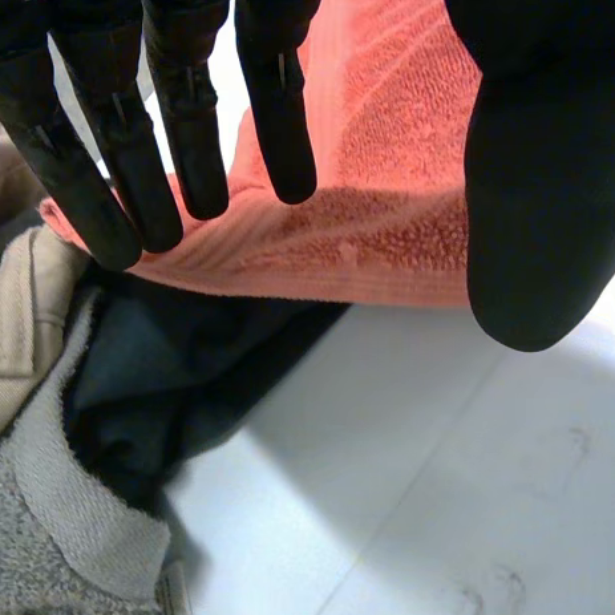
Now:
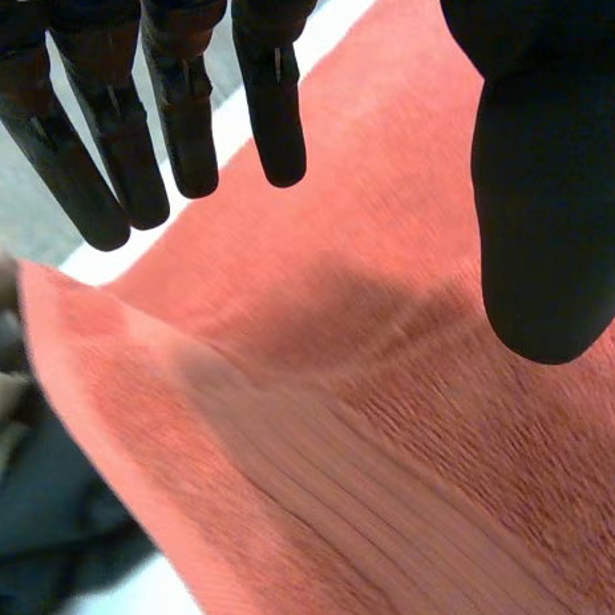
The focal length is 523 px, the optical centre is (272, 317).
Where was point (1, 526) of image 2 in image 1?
[110, 370]
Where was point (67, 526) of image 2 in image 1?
[177, 369]
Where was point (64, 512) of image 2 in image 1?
[172, 353]
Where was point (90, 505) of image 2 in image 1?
[198, 344]
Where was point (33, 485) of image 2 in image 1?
[133, 330]
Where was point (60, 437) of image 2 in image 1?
[147, 286]
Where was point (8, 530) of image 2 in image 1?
[118, 373]
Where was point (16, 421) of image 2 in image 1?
[92, 281]
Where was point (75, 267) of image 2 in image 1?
hidden
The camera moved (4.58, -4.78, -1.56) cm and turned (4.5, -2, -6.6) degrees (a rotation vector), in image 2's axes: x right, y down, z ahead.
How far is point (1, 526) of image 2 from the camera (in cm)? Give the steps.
Match in image 1: (110, 370)
Lens distortion: small
Corrected for the turn = (110, 370) rotated by (-4.5, 2, 6.6) degrees = (121, 393)
Parallax in y = 393 - 526 = -133 px
Pixels from centre = 393 - 317 = 76 px
Depth = (focal length · move down - pixels from centre · move ahead) / parallax = (523 · (-4.78) - 76 · (-1.56)) / (-133) = (-2499.94 - (-118.56)) / (-133) = -2381.38 / (-133) = 17.9 cm
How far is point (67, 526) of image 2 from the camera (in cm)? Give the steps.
Match in image 1: (177, 369)
Lens distortion: small
Corrected for the turn = (177, 369) rotated by (-4.5, 2, 6.6) degrees = (187, 400)
Parallax in y = 400 - 526 = -126 px
Pixels from centre = 400 - 317 = 83 px
Depth = (focal length · move down - pixels from centre · move ahead) / parallax = (523 · (-4.78) - 83 · (-1.56)) / (-126) = (-2499.94 - (-129.48)) / (-126) = -2370.46 / (-126) = 18.8 cm
